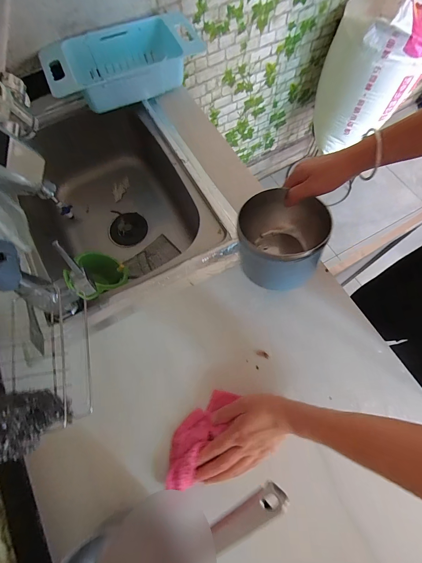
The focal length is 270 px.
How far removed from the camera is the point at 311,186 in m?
0.395

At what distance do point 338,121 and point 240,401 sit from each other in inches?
48.32

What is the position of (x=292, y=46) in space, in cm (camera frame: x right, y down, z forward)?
(29.5, -85.5, 99.4)

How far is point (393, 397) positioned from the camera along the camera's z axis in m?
0.431

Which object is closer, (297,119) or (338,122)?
(338,122)

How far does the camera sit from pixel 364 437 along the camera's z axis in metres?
0.306

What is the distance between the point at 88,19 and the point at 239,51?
488 mm

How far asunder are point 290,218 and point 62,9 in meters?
0.704

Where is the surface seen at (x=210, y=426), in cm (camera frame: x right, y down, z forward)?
(0.0, 21.7, 41.0)

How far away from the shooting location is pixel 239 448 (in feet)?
1.248

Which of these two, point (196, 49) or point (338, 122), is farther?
point (338, 122)

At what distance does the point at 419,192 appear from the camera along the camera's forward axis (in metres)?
1.503

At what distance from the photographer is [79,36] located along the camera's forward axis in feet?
2.162

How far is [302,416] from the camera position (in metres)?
0.352

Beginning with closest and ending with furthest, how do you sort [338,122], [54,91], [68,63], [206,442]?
1. [206,442]
2. [54,91]
3. [68,63]
4. [338,122]

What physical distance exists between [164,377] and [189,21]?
95.0cm

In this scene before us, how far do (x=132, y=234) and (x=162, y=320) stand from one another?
1.248 feet

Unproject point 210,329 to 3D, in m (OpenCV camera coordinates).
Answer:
(0.000, 0.082, 0.473)

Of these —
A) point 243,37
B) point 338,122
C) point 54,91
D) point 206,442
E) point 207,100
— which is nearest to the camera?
point 206,442

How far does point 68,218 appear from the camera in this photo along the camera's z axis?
790mm

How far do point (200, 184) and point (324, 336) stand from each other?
39.2 cm

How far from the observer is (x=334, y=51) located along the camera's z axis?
0.971 m
